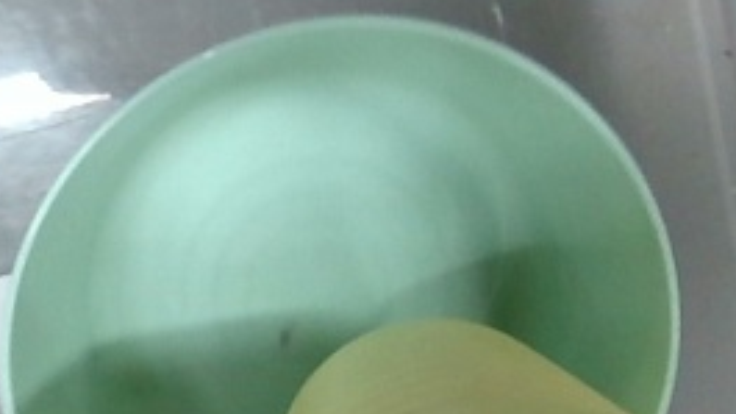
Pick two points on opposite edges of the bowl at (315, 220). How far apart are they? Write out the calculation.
True size: about 12.6 cm
Edges: (4, 411), (630, 160)
Apparent size = sqrt((630 - 4)^2 + (411 - 160)^2) = 674 px
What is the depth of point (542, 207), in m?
0.221
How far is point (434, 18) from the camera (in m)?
0.231
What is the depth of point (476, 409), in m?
0.142
